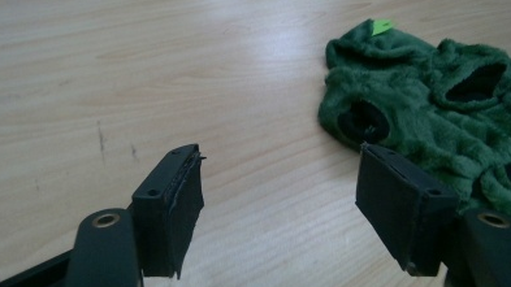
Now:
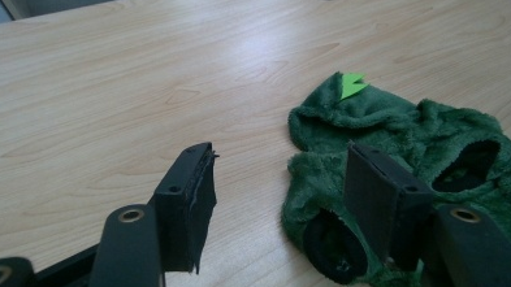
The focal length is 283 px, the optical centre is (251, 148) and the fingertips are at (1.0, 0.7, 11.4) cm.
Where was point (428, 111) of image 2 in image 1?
[447, 46]
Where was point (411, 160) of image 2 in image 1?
[429, 82]
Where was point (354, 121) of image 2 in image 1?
[382, 52]
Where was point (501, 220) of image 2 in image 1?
[502, 127]
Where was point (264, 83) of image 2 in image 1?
[305, 26]
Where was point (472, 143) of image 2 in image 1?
[483, 66]
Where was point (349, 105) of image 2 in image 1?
[378, 40]
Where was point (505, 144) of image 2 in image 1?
[510, 65]
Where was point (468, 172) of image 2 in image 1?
[477, 89]
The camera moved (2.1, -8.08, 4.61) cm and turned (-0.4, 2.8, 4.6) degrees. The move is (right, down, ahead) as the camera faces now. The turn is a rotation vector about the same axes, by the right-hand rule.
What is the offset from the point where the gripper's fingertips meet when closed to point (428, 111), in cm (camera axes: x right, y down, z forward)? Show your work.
Same point in image 1: (447, 46)
Lens distortion: small
Without the rotation = (447, 46) rotated by (0.4, -2.8, -4.6) degrees = (419, 33)
Disparity in y = 33 - 111 = -78 px
Pixels from centre = 33 - 148 = -115 px
Depth = (focal length * move down - pixels from centre * move ahead) / disparity = (283 * (-8.08) - (-115) * 4.61) / (-78) = (-2286.64 - (-530.15)) / (-78) = -1756.49 / (-78) = 22.5 cm
Right of the camera: about 14.2 cm
Down from the camera: about -3.0 cm
From the fingertips = (right, down, depth) - fingertips = (14.2, -3.0, 22.5) - (1.0, 0.7, 11.4) = (13.2, -3.7, 11.1) cm
Between the fingers? no
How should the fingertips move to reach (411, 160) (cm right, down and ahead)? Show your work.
Same point in image 1: (429, 82)
Lens distortion: small
Without the rotation = (429, 82) rotated by (0.4, -2.8, -4.6) degrees = (405, 69)
Disparity in y = 69 - 160 = -91 px
Pixels from centre = 69 - 148 = -79 px
Depth = (focal length * move down - pixels from centre * move ahead) / disparity = (283 * (-8.08) - (-79) * 4.61) / (-91) = (-2286.64 - (-364.19)) / (-91) = -1922.45 / (-91) = 21.1 cm
Right of the camera = (x - centre x) * depth / focal length = (411 - 251) * 21.1 / 283 = 11.9 cm
Down from the camera = (y - centre y) * depth / focal length = (160 - 148) * 21.1 / 283 = 0.9 cm
From the fingertips = (right, down, depth) - fingertips = (11.9, 0.9, 21.1) - (1.0, 0.7, 11.4) = (10.9, 0.2, 9.7) cm
Between the fingers? no
